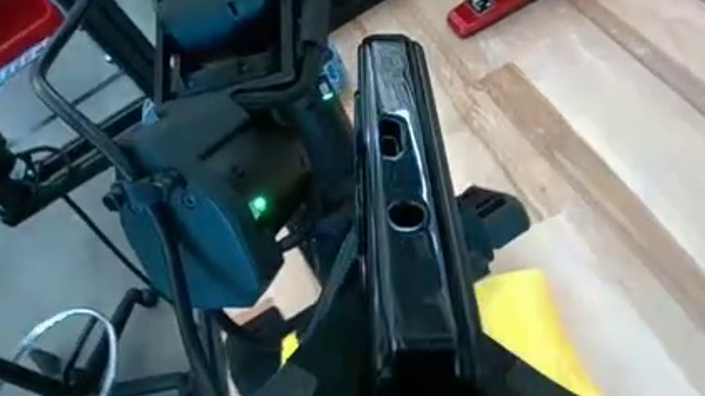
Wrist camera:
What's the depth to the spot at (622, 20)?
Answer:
about 46.5 cm
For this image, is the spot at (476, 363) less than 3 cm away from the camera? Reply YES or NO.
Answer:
NO
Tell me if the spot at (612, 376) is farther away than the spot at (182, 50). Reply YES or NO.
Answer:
YES
